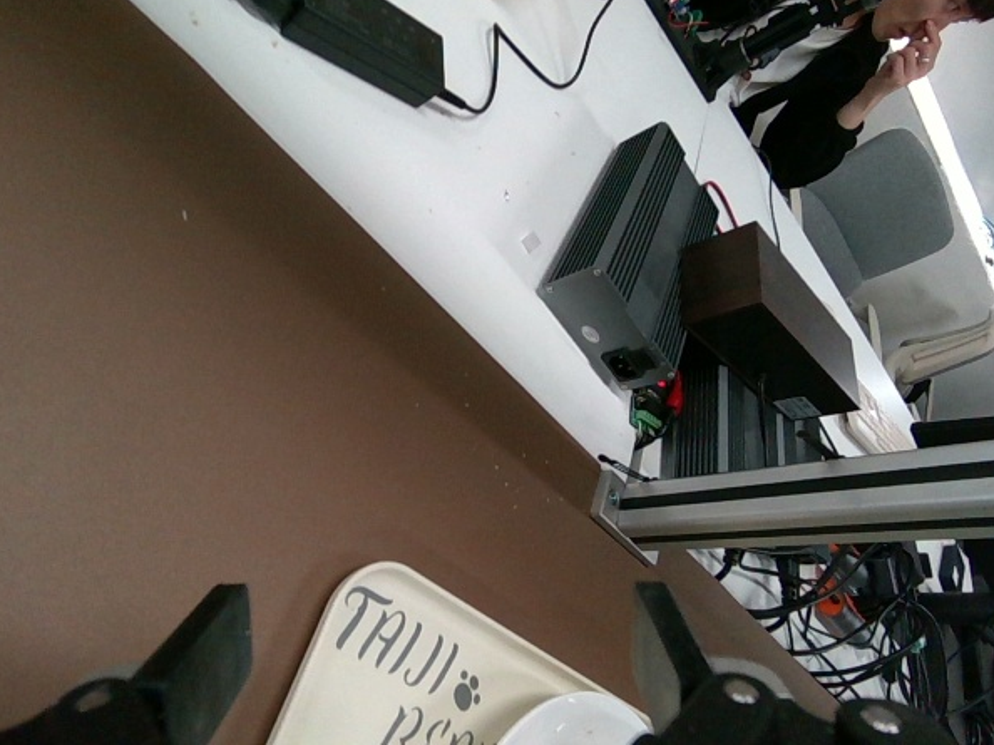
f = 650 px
**How far is the plate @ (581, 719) from the end of the gripper fingers, in inches?**
10.4 inches

